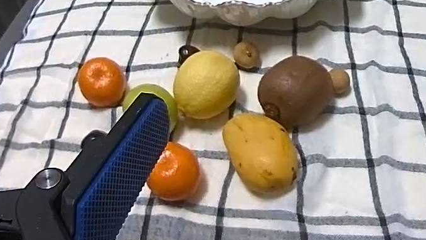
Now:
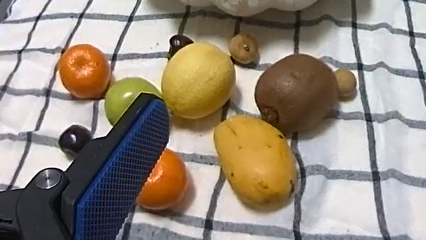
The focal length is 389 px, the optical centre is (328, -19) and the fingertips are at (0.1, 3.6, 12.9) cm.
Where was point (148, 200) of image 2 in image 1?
[165, 192]
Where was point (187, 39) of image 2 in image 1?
[194, 48]
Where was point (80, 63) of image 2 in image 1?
[98, 75]
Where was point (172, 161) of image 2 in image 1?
[186, 156]
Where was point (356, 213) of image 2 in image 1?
[353, 197]
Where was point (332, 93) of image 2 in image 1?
[328, 90]
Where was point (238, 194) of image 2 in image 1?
[245, 183]
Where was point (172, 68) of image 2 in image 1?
[182, 75]
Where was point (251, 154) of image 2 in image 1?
[256, 145]
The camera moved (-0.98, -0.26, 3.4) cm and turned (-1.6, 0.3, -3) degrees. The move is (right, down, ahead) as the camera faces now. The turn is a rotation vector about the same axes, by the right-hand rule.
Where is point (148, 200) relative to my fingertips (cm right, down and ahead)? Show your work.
Match in image 1: (165, 192)
Lens distortion: too large to triangulate
Depth ~ 20.1 cm
Right of the camera ~ -11.6 cm
Down from the camera ~ 14.1 cm
From the fingertips = (right, down, depth) - fingertips = (-11.6, 14.1, 20.1) - (0.1, 3.6, 12.9) = (-11.7, 10.5, 7.2) cm
Is that point where the fingertips would close? no
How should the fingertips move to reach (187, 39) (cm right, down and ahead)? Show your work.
Match in image 1: (194, 48)
Lens distortion: small
Without the rotation = (194, 48) rotated by (1.6, -0.3, 3) degrees = (189, 30)
Shift in y = 30 - 39 = -9 px, too small to triangulate
Depth ~ 32.2 cm
Right of the camera ~ -12.3 cm
Down from the camera ~ 5.1 cm
From the fingertips = (right, down, depth) - fingertips = (-12.3, 5.1, 32.2) - (0.1, 3.6, 12.9) = (-12.4, 1.5, 19.3) cm
Is that point where the fingertips would close? no
